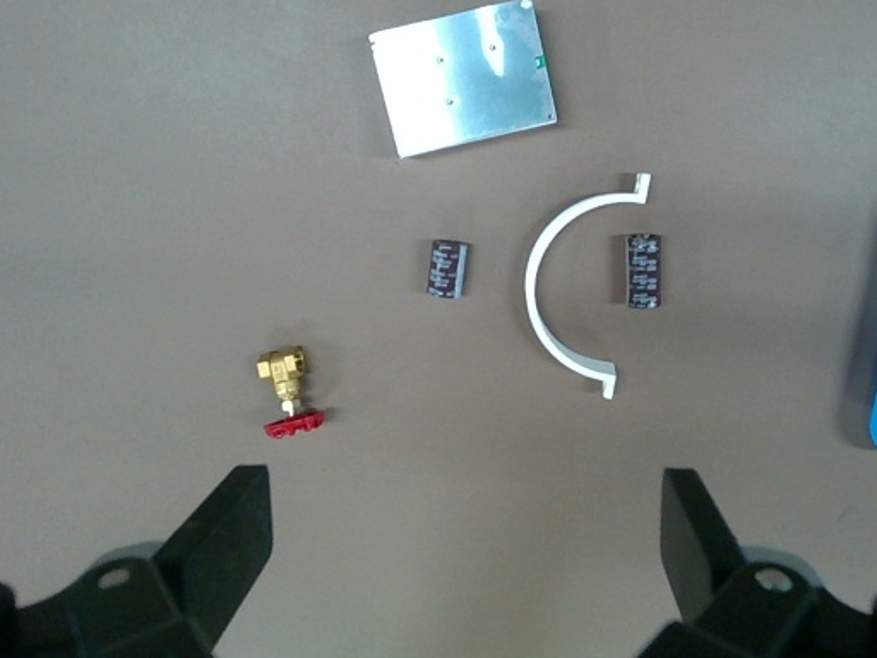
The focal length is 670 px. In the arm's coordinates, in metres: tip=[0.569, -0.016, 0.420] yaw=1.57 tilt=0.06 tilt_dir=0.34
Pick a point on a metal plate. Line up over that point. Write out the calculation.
Metal plate: pixel (465, 74)
Spot straight below the gripper: (485, 254)
Error right in the image ≈ -0.011 m
Error up in the image ≈ 0.150 m
Image right, in the arm's axes = (cos(yaw), sin(yaw)) = (cos(1.57), sin(1.57)) = (0.001, 1.000)
Image up, in the arm's axes = (-sin(yaw), cos(yaw)) = (-1.000, 0.001)
Move = error right × image right + error up × image up = -0.011 × (0.001, 1.000) + 0.150 × (-1.000, 0.001) = (-0.150, -0.011) m
New position = tip + move = (0.569, -0.016) + (-0.150, -0.011) = (0.419, -0.027) m
Distance to move = √((-0.150)² + (-0.011)²) = 0.150 m
Already lined up (within 0.02 m)? 0.150 ≥ 0.02, so no
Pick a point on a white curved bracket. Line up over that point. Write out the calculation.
White curved bracket: pixel (602, 370)
Spot straight below the gripper: (485, 254)
Error right in the image ≈ 0.099 m
Error up in the image ≈ -0.103 m
Image right, in the arm's axes = (cos(yaw), sin(yaw)) = (cos(1.57), sin(1.57)) = (0.001, 1.000)
Image up, in the arm's axes = (-sin(yaw), cos(yaw)) = (-1.000, 0.001)
Move = error right × image right + error up × image up = 0.099 × (0.001, 1.000) + (-0.103) × (-1.000, 0.001) = (0.103, 0.099) m
New position = tip + move = (0.569, -0.016) + (0.103, 0.099) = (0.672, 0.083) m
Distance to move = √(0.103² + 0.099²) = 0.143 m
Already lined up (within 0.02 m)? 0.143 ≥ 0.02, so no
